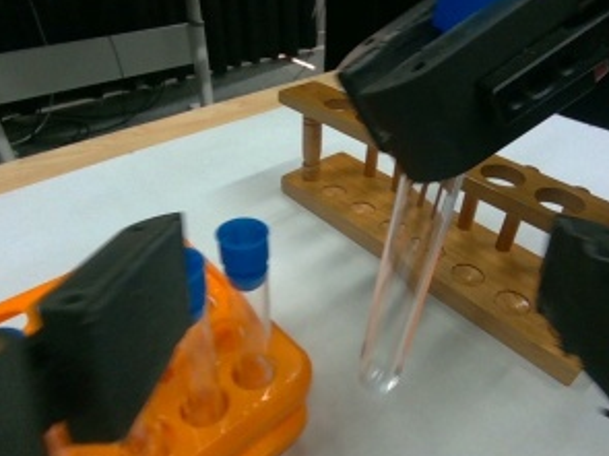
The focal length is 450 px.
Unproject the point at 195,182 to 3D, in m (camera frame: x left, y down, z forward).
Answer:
(0.091, -0.038, 0.381)

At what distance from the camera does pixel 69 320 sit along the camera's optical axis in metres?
0.061

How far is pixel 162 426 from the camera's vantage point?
16.1 centimetres

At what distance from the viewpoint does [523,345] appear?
0.235 meters

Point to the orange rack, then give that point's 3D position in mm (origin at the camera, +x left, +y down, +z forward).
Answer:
(283,380), at (8, 59, 174)

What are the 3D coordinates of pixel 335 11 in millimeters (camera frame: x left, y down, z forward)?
(-103, -709, 1452)

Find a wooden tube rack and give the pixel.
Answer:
(506, 232)

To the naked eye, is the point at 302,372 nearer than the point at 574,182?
Yes

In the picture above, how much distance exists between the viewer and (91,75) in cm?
159.5

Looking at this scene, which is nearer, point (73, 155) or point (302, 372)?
point (302, 372)

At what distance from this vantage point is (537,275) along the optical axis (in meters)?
0.267

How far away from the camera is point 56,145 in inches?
69.18

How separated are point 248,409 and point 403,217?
0.106 meters

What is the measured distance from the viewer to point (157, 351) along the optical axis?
80mm

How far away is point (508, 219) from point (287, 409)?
182 millimetres

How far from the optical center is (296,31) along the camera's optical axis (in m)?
2.544

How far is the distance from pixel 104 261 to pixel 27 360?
0.063 ft

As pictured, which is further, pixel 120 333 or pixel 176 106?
pixel 176 106

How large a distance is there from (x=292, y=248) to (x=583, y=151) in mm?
311
